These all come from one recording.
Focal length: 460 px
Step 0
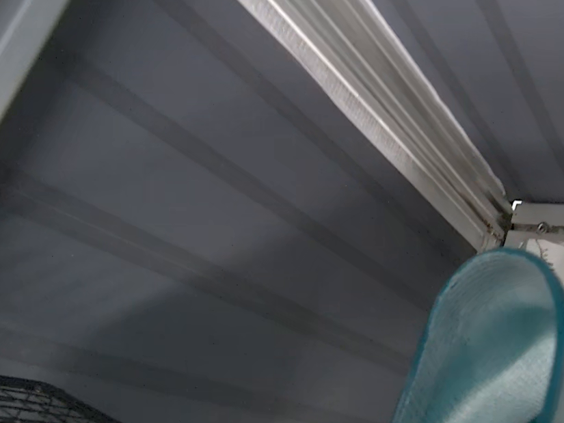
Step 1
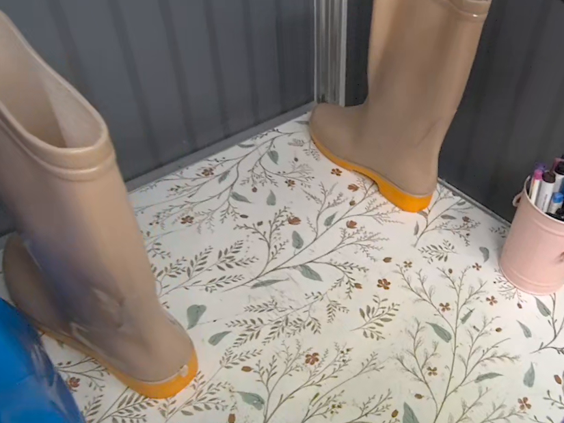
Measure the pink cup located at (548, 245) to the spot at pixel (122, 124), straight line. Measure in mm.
~546 mm
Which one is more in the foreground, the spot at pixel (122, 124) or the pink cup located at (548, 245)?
the pink cup located at (548, 245)
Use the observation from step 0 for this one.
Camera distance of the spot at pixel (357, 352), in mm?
~366 mm
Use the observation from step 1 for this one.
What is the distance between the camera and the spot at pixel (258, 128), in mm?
~779 mm
